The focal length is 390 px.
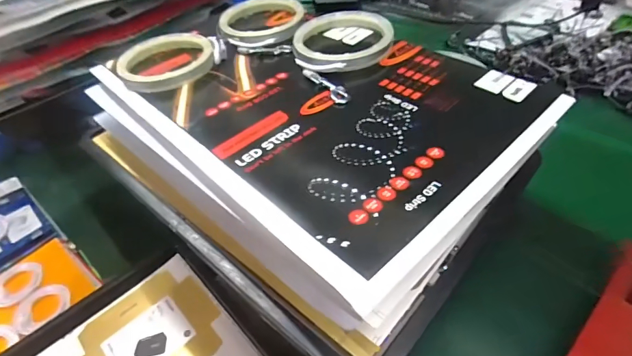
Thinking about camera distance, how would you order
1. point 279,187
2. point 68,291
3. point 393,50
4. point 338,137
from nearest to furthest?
point 279,187 → point 338,137 → point 393,50 → point 68,291

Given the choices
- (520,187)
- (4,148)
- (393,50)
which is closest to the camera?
(520,187)

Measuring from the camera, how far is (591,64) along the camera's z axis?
698 mm

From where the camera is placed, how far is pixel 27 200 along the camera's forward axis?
1.257 meters

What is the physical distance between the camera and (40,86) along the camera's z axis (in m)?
0.666

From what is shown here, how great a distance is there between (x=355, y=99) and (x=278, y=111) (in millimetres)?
84

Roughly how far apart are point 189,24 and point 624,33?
0.864 metres

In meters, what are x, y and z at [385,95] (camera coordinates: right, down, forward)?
(0.074, -0.089, 0.418)

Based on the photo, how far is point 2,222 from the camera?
1.165m

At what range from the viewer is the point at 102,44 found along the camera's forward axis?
2.275 feet

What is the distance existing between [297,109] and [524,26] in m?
0.669

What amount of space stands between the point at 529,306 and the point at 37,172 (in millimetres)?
2107

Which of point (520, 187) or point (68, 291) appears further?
point (68, 291)

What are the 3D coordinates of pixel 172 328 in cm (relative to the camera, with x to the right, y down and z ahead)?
(-25.0, 26.1, 66.5)

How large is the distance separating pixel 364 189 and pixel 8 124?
2015 millimetres

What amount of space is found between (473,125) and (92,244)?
1.448 metres

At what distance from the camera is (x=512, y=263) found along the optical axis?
16.27 inches

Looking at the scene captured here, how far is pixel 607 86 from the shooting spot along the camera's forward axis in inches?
27.10

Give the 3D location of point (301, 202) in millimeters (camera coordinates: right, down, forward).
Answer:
(-13, 20, 317)

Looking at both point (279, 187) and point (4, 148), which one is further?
point (4, 148)

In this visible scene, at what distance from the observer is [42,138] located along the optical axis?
178.4cm

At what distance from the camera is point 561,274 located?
0.422 meters
